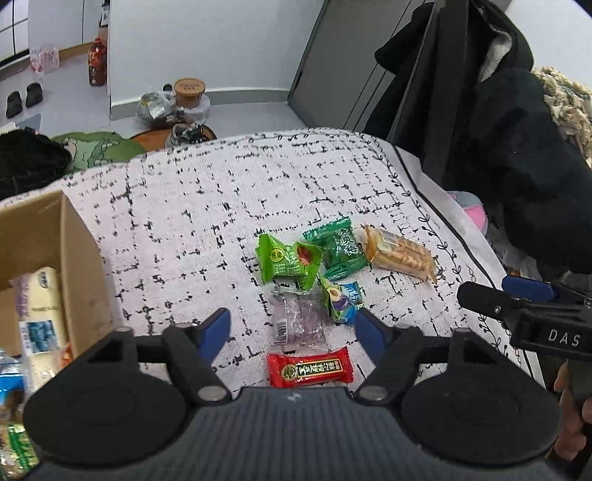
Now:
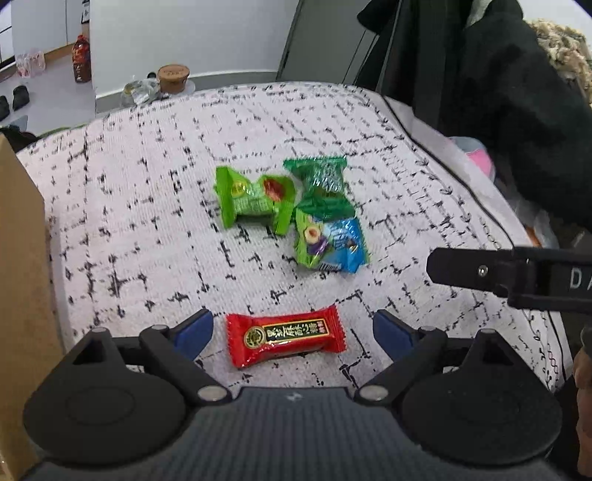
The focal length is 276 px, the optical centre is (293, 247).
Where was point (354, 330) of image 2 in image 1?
[359, 365]
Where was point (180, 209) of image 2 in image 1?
[224, 263]
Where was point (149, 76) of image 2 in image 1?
[165, 88]
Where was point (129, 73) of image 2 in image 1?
[145, 83]
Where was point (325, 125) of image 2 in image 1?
[343, 182]
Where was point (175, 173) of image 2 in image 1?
[217, 228]
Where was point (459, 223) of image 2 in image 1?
[450, 275]
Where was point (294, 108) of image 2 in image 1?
[317, 163]
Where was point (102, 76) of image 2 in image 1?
[119, 84]
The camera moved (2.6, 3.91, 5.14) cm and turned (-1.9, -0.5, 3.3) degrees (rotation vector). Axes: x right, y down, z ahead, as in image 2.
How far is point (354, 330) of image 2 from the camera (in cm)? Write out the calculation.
Same point in image 1: (359, 365)
Lens distortion: too large to triangulate
Depth ≈ 18.1 cm
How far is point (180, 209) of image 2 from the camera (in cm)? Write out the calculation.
Same point in image 1: (224, 263)
Lens distortion: too large to triangulate
Depth ≈ 19.7 cm
